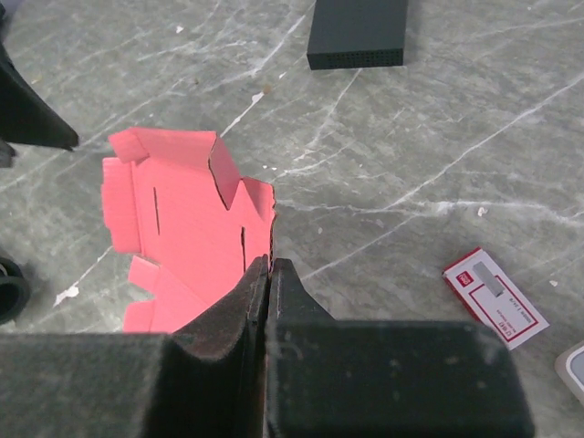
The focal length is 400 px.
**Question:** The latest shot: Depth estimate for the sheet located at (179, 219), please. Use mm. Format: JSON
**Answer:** {"value_mm": 239}

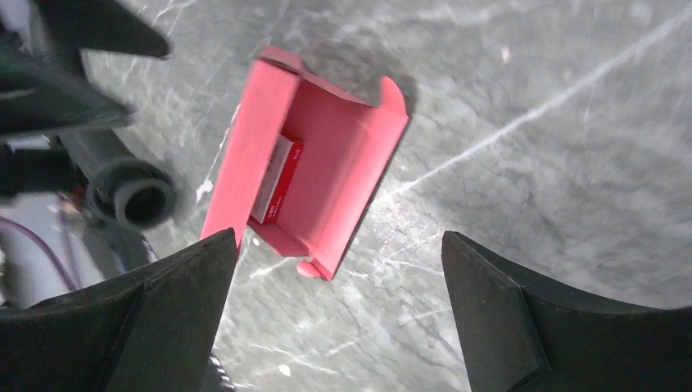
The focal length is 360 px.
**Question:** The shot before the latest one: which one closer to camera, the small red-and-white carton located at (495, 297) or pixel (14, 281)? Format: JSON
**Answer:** {"value": "small red-and-white carton located at (495, 297)"}

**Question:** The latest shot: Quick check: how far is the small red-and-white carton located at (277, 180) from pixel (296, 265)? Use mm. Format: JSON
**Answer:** {"value_mm": 66}

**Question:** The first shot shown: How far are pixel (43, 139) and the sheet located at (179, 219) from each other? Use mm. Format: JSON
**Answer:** {"value_mm": 182}

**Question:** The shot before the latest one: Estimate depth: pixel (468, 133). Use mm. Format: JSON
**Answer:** {"value_mm": 368}

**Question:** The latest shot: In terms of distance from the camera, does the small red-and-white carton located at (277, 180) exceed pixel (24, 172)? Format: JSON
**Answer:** {"value": false}

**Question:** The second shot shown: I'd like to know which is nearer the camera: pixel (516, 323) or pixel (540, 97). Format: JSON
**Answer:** {"value": "pixel (516, 323)"}

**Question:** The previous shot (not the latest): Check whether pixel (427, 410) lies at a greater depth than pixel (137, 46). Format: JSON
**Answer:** {"value": false}

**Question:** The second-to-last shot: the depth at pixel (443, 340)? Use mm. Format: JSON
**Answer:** {"value_mm": 33}

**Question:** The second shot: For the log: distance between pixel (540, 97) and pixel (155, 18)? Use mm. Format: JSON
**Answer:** {"value_mm": 379}

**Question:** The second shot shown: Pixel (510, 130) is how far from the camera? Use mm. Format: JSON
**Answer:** {"value_mm": 181}

